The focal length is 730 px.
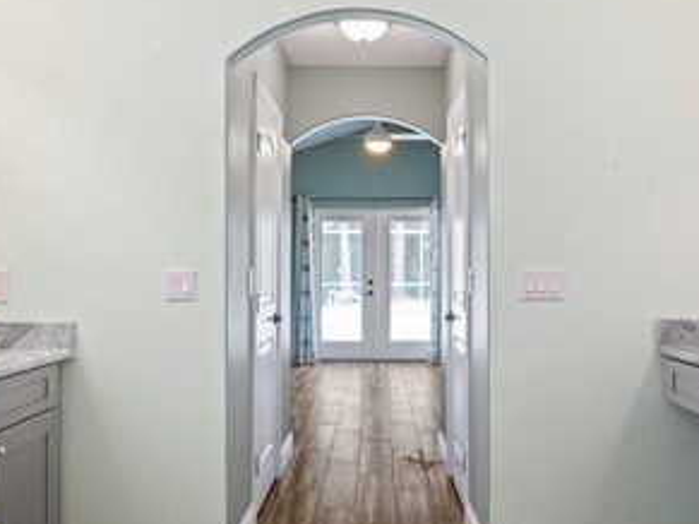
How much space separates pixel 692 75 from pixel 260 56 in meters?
1.97

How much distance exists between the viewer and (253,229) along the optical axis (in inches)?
132

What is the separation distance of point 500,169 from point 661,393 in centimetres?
101

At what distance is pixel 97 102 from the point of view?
106 inches

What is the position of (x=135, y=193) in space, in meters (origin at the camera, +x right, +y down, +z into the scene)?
(-0.76, -0.24, 2.69)

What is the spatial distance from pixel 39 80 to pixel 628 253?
2219 millimetres

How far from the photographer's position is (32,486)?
8.01 ft

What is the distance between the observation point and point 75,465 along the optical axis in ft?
8.82

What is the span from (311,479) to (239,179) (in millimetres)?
1883

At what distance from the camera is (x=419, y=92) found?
504 cm

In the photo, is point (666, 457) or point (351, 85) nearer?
point (666, 457)

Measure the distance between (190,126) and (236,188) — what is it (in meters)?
0.32

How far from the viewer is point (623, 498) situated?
8.60ft

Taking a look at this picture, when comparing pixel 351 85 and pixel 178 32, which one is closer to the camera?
pixel 178 32

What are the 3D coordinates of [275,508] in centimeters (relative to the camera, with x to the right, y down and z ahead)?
(-35, 119, 352)

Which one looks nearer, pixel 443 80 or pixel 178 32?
pixel 178 32

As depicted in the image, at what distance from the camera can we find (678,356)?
2.46m

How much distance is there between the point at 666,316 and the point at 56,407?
223cm

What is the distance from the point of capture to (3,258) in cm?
273

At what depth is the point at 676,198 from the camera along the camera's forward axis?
8.66 feet

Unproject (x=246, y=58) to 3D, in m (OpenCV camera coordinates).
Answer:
(-0.40, -0.80, 2.94)
